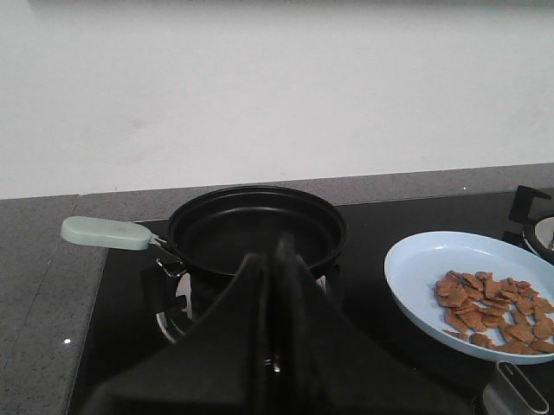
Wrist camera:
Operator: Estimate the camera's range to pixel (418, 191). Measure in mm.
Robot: 674 millimetres.
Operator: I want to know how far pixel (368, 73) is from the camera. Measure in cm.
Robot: 64.4 centimetres.
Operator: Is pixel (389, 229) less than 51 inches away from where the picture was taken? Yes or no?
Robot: Yes.
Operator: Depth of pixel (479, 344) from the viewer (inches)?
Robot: 14.4 inches.
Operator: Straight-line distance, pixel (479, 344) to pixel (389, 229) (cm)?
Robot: 21.5 centimetres.
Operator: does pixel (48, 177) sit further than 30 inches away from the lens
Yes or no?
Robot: No.
